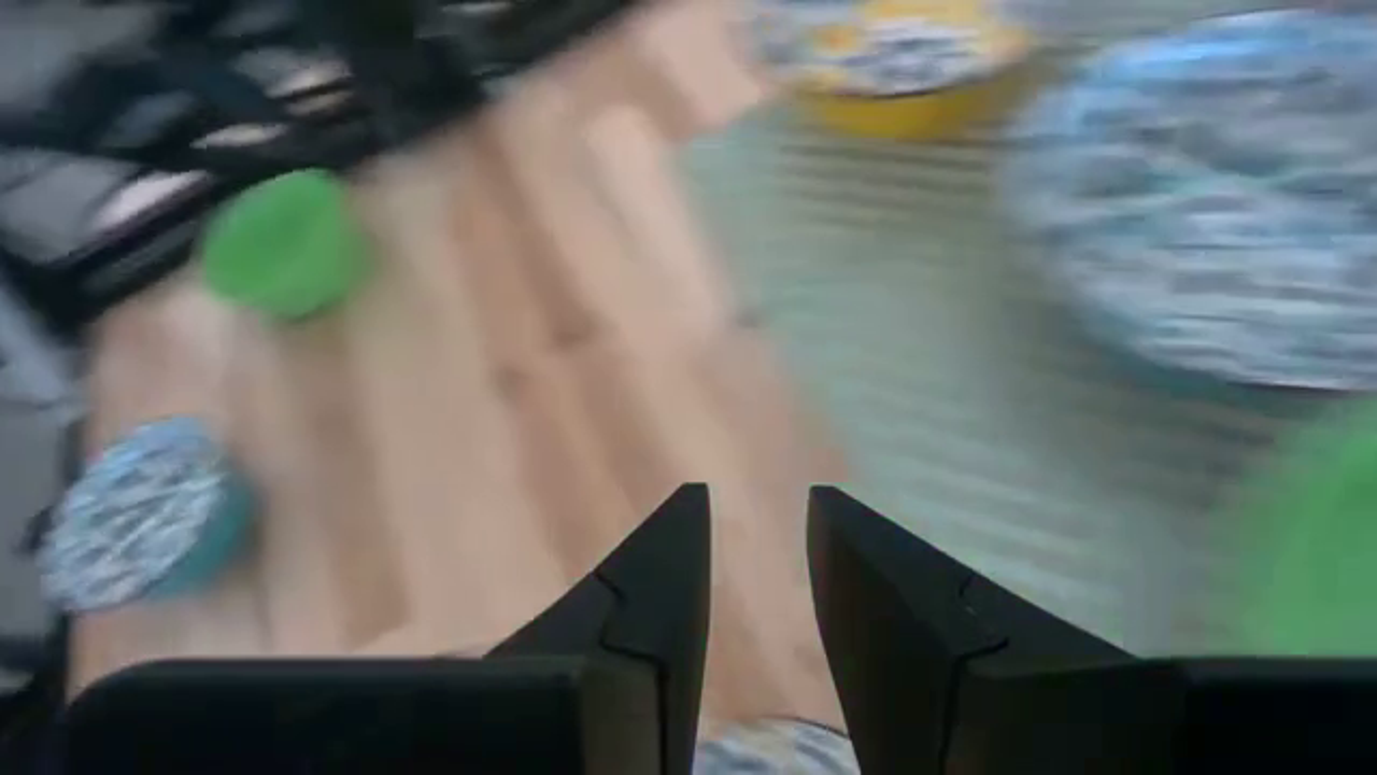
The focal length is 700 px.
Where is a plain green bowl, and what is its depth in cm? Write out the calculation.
Location: (270, 216)
Edges: (208, 281), (355, 220)
Size in pixels = sqrt((355 - 208)^2 + (281 - 220)^2) = 159 px
Real size: about 11.8 cm
Distance = focal length * real size / size in pixels = 700 * 11.8 / 159 = 51.9 cm
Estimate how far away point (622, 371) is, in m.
0.430
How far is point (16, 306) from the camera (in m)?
0.548
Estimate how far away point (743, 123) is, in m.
0.496
